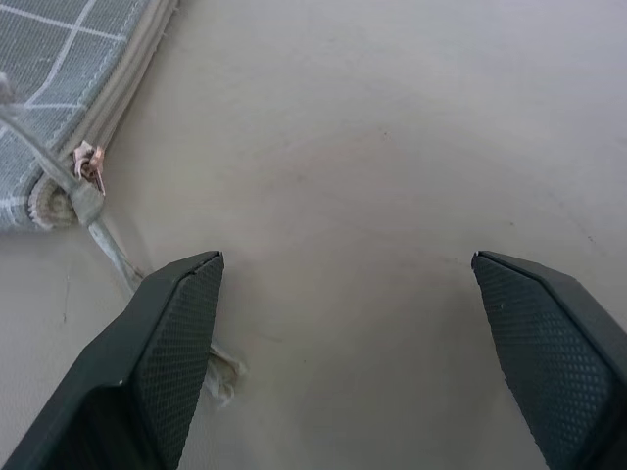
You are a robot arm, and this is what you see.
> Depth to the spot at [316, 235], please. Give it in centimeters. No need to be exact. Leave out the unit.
11
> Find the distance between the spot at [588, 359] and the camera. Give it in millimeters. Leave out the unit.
61
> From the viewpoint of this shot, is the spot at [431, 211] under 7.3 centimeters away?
No
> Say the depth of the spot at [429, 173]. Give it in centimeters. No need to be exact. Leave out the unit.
12
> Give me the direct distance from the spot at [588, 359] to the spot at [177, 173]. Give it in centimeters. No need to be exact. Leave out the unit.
11
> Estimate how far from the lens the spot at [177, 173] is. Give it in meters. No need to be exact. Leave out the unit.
0.12
